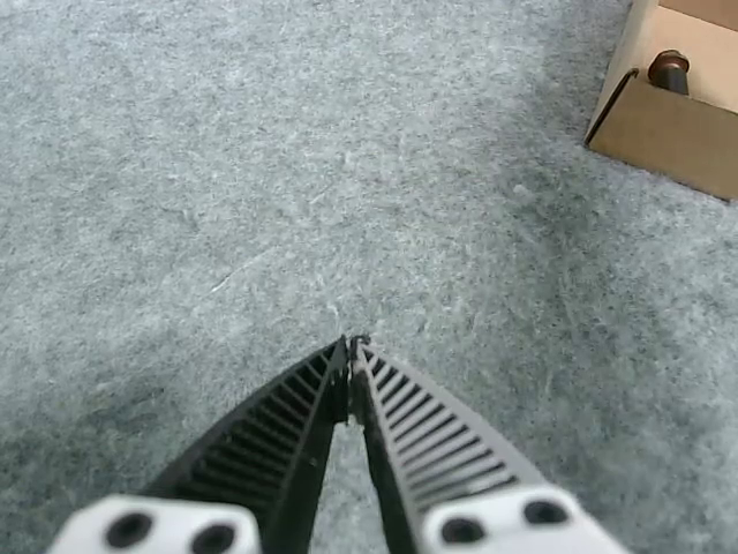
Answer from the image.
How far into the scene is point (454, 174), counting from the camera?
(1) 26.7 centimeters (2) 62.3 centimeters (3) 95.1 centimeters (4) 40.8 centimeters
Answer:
(1)
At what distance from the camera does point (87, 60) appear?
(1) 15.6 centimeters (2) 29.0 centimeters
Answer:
(2)
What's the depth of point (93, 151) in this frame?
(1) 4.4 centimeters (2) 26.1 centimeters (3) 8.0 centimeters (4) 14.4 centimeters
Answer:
(2)
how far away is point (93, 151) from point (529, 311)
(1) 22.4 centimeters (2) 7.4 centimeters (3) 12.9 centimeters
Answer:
(1)
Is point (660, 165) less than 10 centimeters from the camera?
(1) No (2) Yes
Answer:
(1)
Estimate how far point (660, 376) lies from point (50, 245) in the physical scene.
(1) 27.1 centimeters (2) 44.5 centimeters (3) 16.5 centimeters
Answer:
(1)
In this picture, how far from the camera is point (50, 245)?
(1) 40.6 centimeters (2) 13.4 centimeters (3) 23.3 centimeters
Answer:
(3)
